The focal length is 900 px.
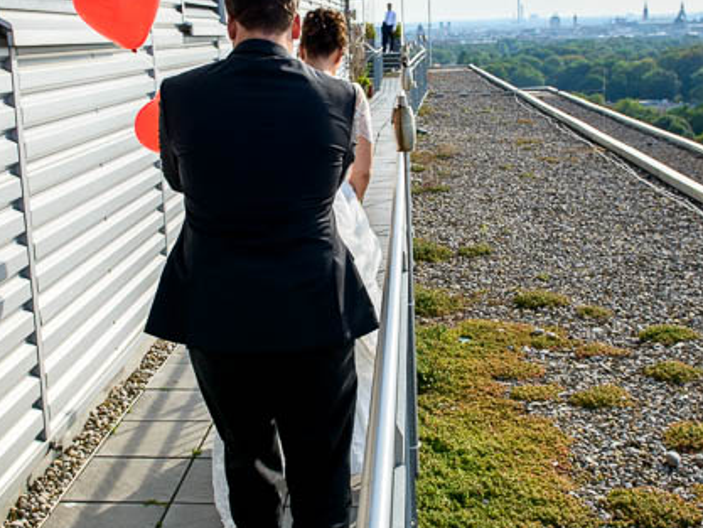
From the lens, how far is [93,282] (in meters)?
4.82

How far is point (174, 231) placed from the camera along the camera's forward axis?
6538 millimetres

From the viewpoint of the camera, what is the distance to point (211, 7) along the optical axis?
815 centimetres

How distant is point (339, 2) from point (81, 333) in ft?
64.9

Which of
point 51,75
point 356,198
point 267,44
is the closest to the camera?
point 267,44

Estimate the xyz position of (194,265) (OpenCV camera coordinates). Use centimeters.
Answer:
(-42, 0, 241)

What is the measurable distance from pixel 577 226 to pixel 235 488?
916cm

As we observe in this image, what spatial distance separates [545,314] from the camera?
308 inches

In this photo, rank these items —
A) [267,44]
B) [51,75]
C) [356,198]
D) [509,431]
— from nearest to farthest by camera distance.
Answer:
[267,44] < [356,198] < [51,75] < [509,431]

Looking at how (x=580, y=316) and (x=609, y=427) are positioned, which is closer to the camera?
(x=609, y=427)

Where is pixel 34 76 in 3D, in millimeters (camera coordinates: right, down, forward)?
(-1440, -851, 3988)

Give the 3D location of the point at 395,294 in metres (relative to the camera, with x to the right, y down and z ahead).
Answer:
(0.11, 0.08, 2.35)

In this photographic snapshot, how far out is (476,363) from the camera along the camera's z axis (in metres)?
6.56

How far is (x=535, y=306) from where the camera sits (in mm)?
7998

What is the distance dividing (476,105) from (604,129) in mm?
5120

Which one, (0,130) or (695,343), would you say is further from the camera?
(695,343)

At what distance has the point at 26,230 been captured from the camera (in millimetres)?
3838

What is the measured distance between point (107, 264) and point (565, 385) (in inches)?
125

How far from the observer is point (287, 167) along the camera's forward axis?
2.27 meters

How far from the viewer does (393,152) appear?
11864 mm

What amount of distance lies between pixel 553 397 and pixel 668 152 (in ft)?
47.3

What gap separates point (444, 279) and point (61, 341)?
17.4 ft

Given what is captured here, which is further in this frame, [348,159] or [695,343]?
[695,343]
